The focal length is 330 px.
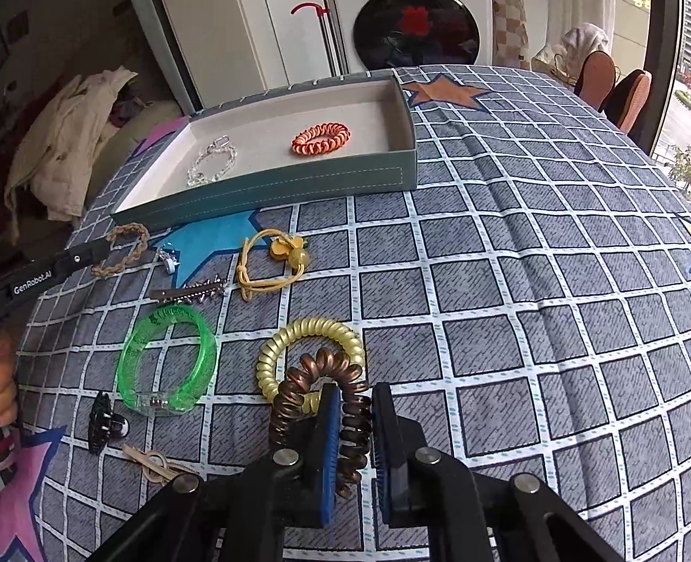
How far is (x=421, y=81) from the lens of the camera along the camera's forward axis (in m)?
0.410

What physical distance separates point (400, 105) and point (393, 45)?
1.056 m

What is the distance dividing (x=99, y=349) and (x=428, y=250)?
0.848 feet

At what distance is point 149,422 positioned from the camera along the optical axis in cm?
15.9

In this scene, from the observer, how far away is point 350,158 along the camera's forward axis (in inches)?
8.68

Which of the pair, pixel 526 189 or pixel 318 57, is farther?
pixel 318 57

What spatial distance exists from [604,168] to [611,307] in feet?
0.595

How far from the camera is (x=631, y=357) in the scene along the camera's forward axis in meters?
0.130

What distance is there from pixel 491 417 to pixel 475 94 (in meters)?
0.407

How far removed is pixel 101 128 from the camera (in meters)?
0.834

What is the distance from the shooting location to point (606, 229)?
19.0 centimetres

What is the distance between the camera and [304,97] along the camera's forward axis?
0.370 metres

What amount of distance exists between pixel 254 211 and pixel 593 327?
261 millimetres

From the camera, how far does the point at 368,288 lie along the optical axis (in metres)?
0.192

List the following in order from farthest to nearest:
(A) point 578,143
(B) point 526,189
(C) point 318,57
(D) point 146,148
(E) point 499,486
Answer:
(C) point 318,57, (D) point 146,148, (A) point 578,143, (B) point 526,189, (E) point 499,486

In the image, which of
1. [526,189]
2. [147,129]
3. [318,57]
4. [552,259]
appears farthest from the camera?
[318,57]

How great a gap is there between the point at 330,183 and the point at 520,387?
188 millimetres

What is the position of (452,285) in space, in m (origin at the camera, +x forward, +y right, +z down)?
(0.183, 0.062, 0.002)

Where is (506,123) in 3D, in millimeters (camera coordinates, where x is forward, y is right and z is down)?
(301, 176, -180)

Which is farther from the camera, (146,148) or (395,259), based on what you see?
(146,148)

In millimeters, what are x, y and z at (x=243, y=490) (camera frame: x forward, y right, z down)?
(57, -22, 44)

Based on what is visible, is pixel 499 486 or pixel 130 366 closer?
pixel 499 486

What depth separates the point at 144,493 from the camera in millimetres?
130
